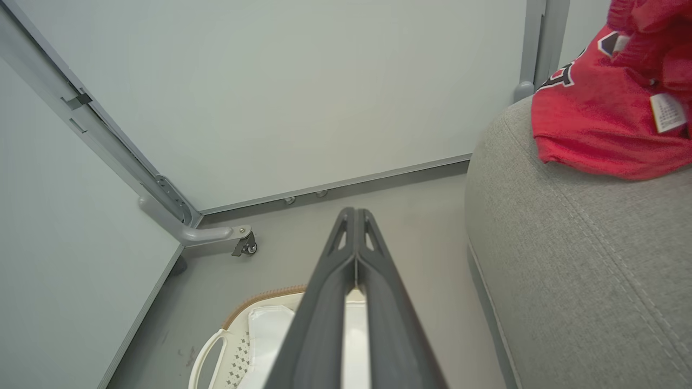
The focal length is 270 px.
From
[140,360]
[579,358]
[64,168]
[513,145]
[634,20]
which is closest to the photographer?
[634,20]

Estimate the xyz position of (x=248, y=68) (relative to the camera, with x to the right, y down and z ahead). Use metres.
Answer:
(-0.208, -0.270, 0.568)

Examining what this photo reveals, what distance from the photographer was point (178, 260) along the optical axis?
777mm

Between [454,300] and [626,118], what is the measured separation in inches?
16.07

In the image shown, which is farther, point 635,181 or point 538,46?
point 538,46

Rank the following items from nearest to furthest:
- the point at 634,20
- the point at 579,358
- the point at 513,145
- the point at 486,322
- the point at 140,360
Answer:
the point at 634,20 < the point at 579,358 < the point at 513,145 < the point at 486,322 < the point at 140,360

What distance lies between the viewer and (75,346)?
1.534 feet

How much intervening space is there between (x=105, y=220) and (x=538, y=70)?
0.988m

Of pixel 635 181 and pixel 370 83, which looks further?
pixel 370 83

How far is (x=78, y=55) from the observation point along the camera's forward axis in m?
0.548

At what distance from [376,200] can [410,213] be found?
0.370ft

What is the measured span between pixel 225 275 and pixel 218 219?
0.906ft

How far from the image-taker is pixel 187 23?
0.512 m

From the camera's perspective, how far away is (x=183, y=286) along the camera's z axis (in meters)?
0.746

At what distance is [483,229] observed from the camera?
357 millimetres

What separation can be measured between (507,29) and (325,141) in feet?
1.464

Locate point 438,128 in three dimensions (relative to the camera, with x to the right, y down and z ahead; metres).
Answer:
(0.226, -0.157, 0.643)

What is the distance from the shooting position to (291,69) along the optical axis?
1.860 feet

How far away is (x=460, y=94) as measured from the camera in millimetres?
587

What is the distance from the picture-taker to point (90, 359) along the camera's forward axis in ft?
1.595

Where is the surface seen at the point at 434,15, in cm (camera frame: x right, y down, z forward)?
(16.9, -33.8, 49.4)

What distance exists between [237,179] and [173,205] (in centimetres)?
23.2

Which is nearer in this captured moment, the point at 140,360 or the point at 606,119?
the point at 606,119
